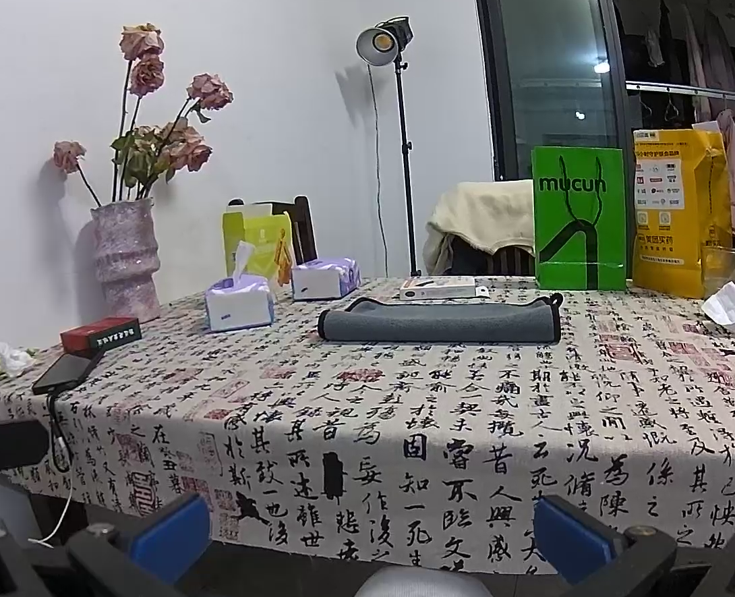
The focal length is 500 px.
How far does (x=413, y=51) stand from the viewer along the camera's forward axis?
217.5cm

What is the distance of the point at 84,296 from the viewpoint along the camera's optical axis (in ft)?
2.93

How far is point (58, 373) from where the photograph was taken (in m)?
0.57

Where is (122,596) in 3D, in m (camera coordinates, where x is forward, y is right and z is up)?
(0.056, -0.036, -0.041)

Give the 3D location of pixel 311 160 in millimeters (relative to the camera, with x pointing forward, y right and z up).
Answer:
(1827, -209, 520)

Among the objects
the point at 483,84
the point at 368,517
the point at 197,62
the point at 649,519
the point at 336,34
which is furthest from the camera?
the point at 483,84

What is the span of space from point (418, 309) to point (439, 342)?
6.7 centimetres

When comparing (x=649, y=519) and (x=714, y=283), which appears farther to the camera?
(x=714, y=283)

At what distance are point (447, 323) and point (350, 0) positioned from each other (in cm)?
218.2

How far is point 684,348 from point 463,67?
2.06m

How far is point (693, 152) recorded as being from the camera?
717mm

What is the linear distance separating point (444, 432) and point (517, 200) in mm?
1511

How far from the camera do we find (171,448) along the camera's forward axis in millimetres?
424

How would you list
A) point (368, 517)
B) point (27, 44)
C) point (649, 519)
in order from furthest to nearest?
point (27, 44) > point (368, 517) > point (649, 519)

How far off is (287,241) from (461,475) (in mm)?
838

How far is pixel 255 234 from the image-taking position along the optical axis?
3.133 ft

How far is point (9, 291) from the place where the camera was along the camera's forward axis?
722 millimetres

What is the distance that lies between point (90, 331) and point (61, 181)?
1.162ft

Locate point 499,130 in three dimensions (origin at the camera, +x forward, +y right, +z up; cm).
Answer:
(227.9, 62.4, 82.9)

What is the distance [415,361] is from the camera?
1.681ft

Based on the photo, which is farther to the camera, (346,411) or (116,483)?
(116,483)

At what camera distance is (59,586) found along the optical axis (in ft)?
0.21

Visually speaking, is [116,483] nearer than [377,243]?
Yes
